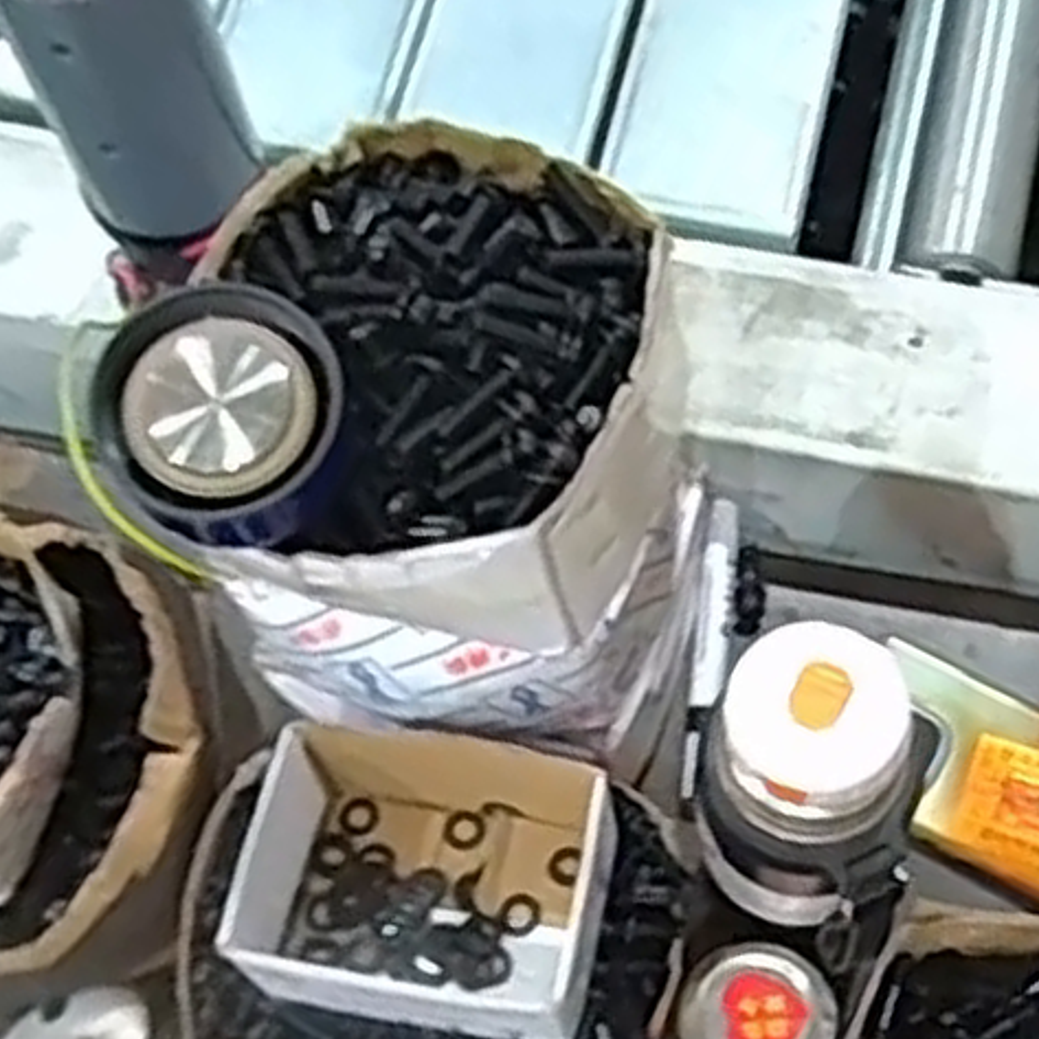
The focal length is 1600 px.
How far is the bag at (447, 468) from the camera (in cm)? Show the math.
Edges: (455, 127), (455, 729)
Actual size across the line of sight ≈ 21.1 cm
Apparent size = 729 - 127 = 602 px
Depth = focal length * actual size / apparent size = 1600 * 21.1 / 602 = 56.1 cm
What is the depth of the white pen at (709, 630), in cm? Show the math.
Edges: (720, 497), (692, 798)
Actual size across the line of sight ≈ 13.4 cm
Apparent size = sqrt((720 - 692)^2 + (798 - 497)^2) = 302 px
Depth = focal length * actual size / apparent size = 1600 * 13.4 / 302 = 71.0 cm
